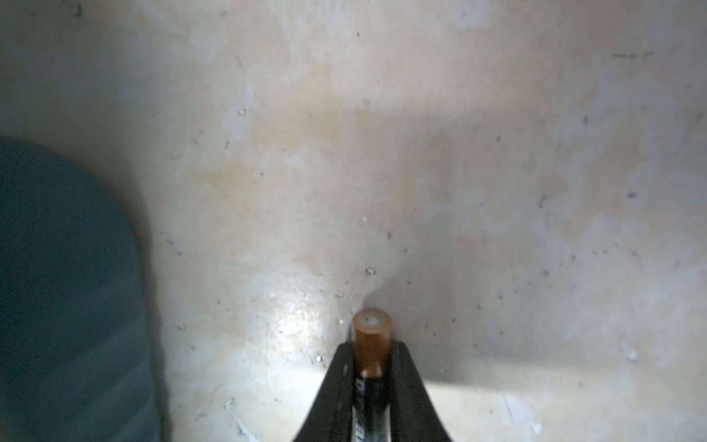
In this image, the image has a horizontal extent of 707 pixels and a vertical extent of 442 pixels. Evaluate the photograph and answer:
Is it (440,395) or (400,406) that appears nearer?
(400,406)

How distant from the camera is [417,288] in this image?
91 mm

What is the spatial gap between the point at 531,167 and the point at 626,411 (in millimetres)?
95

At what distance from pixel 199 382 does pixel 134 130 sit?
0.095 metres

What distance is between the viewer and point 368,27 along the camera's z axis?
79 millimetres

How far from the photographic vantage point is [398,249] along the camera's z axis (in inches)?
3.51

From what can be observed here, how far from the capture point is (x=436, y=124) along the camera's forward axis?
8.2cm

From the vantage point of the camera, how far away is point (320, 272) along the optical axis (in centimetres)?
9.2

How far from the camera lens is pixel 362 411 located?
83 mm

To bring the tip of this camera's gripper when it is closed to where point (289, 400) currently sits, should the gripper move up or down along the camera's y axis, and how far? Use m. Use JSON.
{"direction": "down", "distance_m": 0.019}

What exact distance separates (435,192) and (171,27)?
102 mm

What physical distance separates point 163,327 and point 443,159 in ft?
0.404

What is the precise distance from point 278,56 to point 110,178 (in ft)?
0.243

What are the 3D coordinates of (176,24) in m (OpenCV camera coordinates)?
(-0.060, -0.059, 0.081)

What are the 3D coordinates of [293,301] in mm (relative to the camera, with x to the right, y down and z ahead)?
(-25, 30, 95)

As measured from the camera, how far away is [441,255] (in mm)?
89

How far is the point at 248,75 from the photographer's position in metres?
0.083

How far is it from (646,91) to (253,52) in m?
0.126

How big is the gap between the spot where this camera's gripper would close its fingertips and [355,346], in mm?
16

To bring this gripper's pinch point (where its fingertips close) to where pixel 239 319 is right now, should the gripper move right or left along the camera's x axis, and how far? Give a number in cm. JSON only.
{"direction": "left", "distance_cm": 5.2}

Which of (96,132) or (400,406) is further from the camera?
(96,132)

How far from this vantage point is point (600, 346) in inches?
3.54

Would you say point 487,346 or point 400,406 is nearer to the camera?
point 400,406

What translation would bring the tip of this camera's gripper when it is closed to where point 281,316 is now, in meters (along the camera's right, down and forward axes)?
(-0.035, -0.015, 0.001)

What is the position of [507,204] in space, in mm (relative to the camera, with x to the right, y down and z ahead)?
(51, -4, 85)
